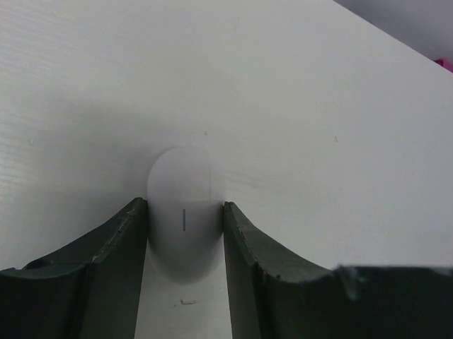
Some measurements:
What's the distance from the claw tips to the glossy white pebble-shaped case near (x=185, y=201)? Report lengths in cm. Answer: About 1.2 cm
